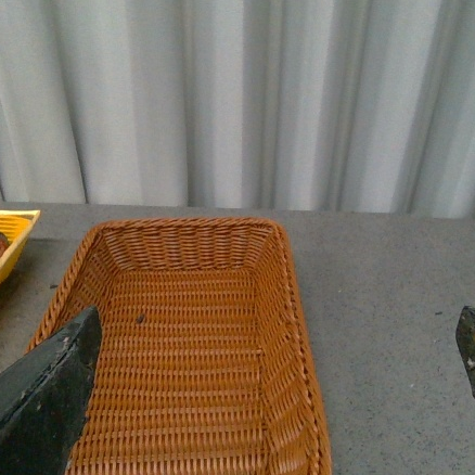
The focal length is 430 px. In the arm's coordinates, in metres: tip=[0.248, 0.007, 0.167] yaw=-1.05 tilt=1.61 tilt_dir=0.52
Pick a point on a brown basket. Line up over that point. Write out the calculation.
Brown basket: pixel (206, 385)
Spot straight below the gripper: below the picture
Gap right in the picture ≈ -0.039 m
Gap up in the picture ≈ 0.205 m
Picture right, in the arm's axes = (cos(yaw), sin(yaw)) = (cos(-1.05), sin(-1.05)) = (0.498, -0.867)
Picture up, in the arm's axes = (-sin(yaw), cos(yaw)) = (0.867, 0.498)
Move = gap right × picture right + gap up × picture up = -0.039 × (0.498, -0.867) + 0.205 × (0.867, 0.498) = (0.158, 0.136) m
Goal = tip + move = (0.248, 0.007) + (0.158, 0.136) = (0.406, 0.143) m
Length of the move = √(0.158² + 0.136²) = 0.208 m
Lined up before the move (within 0.02 m)? 0.208 ≥ 0.02, so no
